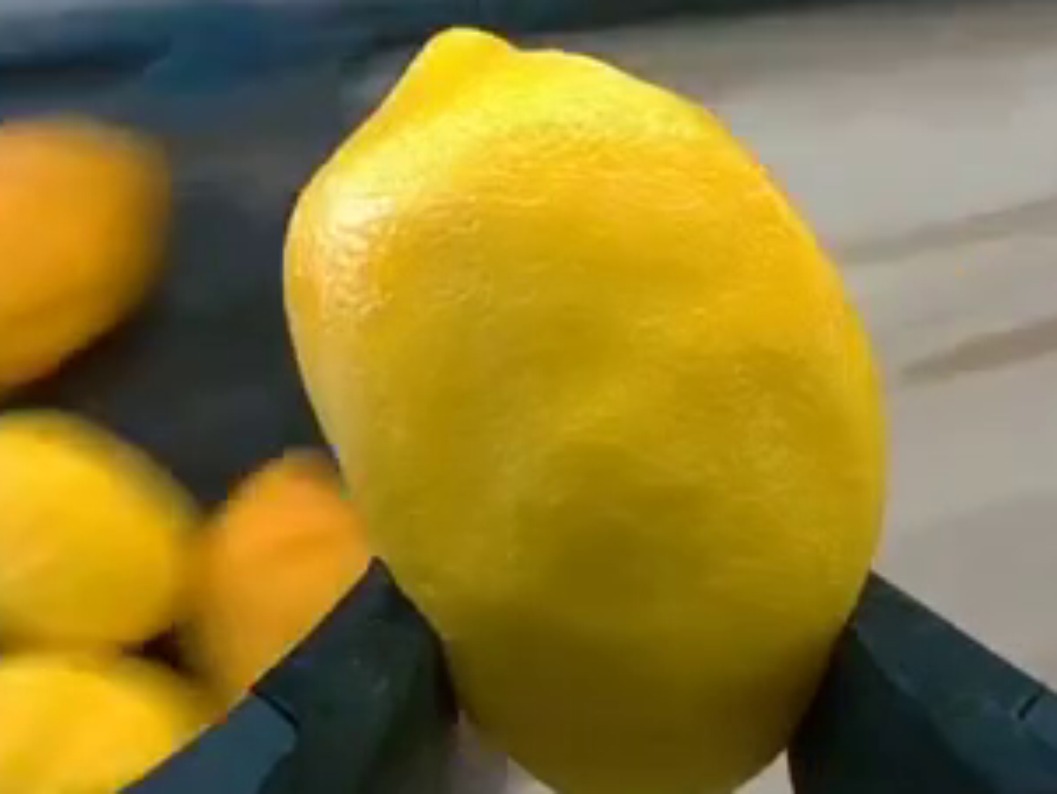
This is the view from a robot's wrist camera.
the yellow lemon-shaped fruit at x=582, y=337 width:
1.6in
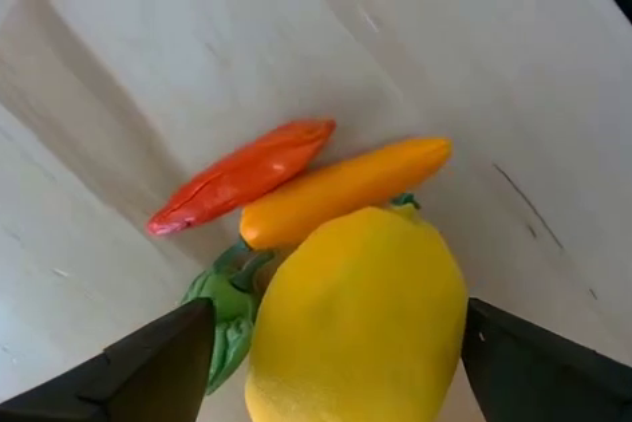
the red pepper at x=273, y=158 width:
0.5in
